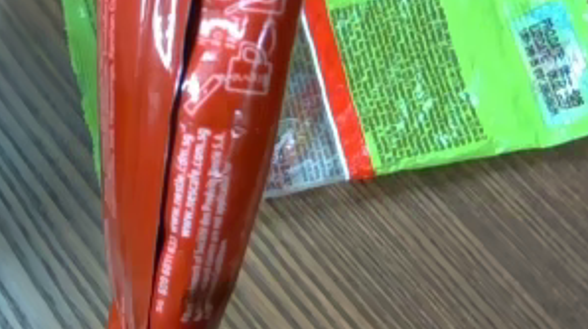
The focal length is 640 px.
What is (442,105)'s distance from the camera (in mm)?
240

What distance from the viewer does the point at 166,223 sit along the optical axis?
0.252 ft

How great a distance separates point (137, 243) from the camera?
79 millimetres

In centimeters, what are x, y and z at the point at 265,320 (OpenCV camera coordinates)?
(-1.1, 5.8, 23.9)

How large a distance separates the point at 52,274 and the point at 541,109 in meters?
0.192

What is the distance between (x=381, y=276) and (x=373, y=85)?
0.068 meters

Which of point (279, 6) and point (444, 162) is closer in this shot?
point (279, 6)

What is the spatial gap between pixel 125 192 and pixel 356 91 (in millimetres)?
166

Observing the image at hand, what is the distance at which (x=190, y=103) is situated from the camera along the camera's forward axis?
74 mm

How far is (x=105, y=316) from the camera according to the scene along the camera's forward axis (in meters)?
0.244

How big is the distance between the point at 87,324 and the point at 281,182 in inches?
3.79

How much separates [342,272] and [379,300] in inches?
0.63

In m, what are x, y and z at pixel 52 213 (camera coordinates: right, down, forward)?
(-0.101, 0.021, 0.255)

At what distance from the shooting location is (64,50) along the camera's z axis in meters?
0.271

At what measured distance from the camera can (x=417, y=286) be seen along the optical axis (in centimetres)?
23.7

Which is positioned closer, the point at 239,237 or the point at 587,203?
the point at 239,237

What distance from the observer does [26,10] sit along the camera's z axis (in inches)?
10.90

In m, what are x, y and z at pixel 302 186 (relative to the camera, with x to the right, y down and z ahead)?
(0.002, 0.008, 0.233)

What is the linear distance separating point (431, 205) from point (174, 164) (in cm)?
17.9

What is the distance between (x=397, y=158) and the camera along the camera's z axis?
0.773ft
